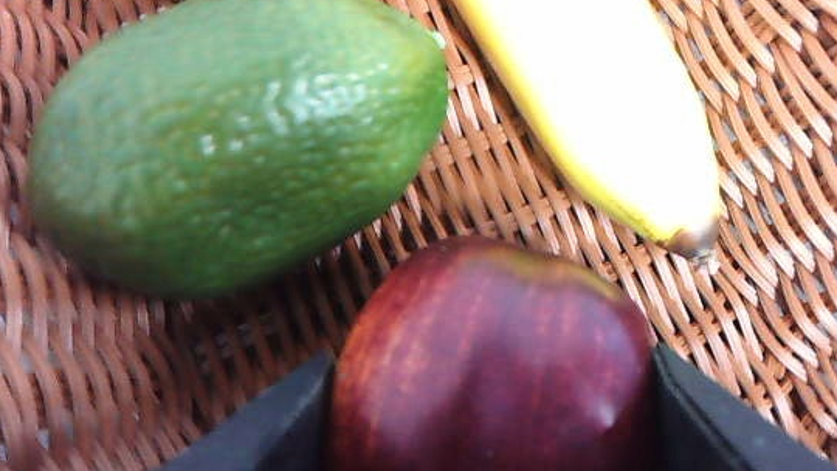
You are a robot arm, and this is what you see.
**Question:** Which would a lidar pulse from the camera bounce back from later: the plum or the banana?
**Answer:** The banana

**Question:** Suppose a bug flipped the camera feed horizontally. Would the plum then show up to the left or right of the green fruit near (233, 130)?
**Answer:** Left

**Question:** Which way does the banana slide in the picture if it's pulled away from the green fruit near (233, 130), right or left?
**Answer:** Right

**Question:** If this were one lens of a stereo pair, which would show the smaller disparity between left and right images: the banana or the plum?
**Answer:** The banana

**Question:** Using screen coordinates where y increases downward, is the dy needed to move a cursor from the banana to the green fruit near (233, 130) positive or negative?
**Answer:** Positive

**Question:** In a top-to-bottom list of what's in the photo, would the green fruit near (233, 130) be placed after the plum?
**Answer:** No

